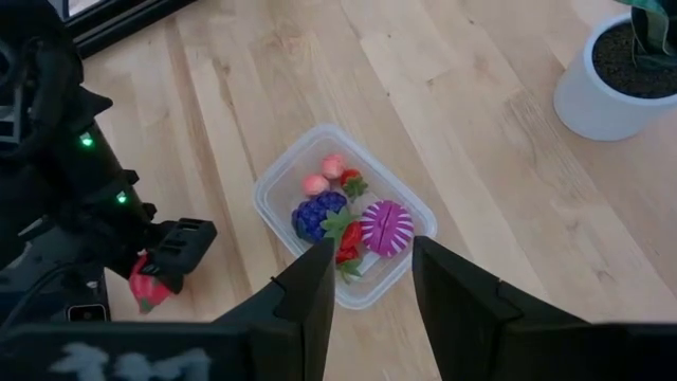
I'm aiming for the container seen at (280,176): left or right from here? The container seen at (280,176)? left.
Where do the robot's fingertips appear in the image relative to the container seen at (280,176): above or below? In the image, the robot's fingertips are below the container seen at (280,176).
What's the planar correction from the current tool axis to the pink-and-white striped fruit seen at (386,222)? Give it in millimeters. Go 33 millimeters right and 87 millimeters down.
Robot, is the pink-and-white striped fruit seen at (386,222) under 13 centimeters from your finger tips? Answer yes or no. No
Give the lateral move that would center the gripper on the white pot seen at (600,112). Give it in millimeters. Around 228 millimeters right.
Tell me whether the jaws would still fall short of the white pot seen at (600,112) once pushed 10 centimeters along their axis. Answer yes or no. Yes
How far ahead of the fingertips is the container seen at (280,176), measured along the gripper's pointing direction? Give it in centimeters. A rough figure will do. 26 centimeters along the approach axis.
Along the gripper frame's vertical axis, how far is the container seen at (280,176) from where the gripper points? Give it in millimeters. It's 58 millimeters down.
